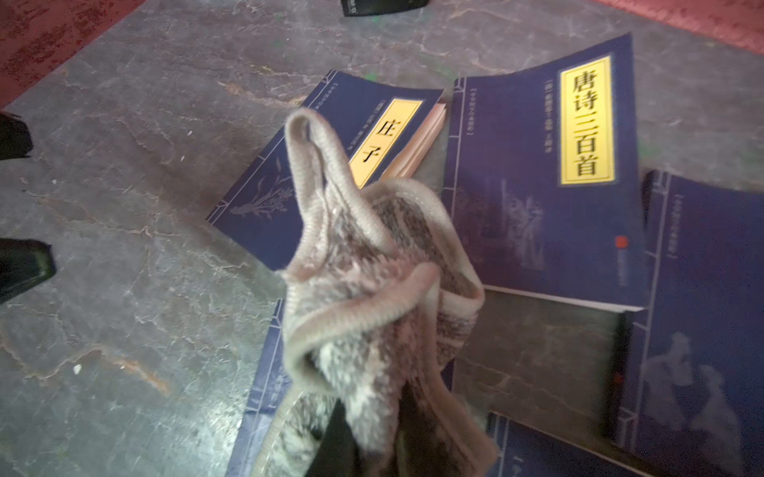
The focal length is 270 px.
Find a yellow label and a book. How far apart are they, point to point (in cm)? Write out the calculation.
Yellow label: at (587, 161), depth ≈ 19.7 cm
Book: at (539, 196), depth ≈ 20.5 cm
Difference across the image ≈ 3.9 cm
Depth difference = 20.5 - 19.7 = 0.8 cm
Total distance = sqrt(difference across the image^2 + depth difference^2) = sqrt(3.9^2 + 0.8^2) = 4.0 cm
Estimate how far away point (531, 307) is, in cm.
19.2
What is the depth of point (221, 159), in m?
0.264
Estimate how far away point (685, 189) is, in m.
0.197
